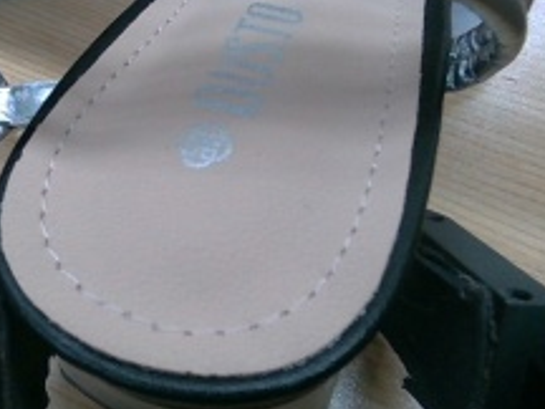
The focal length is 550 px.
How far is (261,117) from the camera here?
0.254ft

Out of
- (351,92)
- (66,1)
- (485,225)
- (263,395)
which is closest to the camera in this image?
(263,395)

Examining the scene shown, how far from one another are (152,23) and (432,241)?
5.6 centimetres

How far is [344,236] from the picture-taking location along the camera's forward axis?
0.066 metres

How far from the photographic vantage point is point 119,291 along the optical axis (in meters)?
0.060

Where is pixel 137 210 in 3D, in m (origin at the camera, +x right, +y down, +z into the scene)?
(-0.017, 0.001, 0.067)

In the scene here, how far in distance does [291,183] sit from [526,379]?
36mm

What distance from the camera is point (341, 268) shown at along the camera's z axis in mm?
63

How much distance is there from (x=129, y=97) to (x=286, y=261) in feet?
0.116

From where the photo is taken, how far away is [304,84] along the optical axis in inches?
3.21

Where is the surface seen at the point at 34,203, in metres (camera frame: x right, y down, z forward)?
(-0.031, 0.000, 0.067)

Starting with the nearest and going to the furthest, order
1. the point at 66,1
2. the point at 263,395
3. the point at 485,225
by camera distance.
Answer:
the point at 263,395, the point at 485,225, the point at 66,1

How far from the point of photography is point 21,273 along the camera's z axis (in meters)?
0.060

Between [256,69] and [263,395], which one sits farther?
[256,69]

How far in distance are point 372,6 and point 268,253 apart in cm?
5.0

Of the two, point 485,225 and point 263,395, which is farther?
point 485,225

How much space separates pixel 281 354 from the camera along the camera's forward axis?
0.185 ft

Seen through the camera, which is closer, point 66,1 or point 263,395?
point 263,395

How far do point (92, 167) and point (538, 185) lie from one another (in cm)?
10.6

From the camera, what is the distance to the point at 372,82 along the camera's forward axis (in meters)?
0.082

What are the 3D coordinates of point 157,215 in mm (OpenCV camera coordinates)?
(-14, 1, 67)

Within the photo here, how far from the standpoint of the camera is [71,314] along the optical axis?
0.058m

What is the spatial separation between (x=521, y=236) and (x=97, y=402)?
0.095 meters
